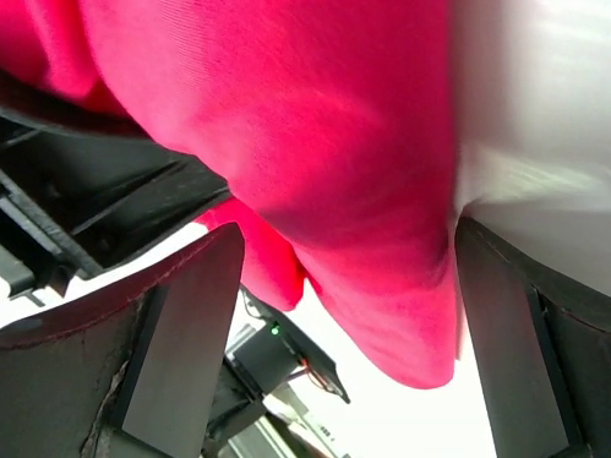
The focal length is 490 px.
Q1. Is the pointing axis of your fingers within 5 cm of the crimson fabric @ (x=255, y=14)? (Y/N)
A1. N

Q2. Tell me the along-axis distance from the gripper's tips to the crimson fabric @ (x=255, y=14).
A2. 0.006 m

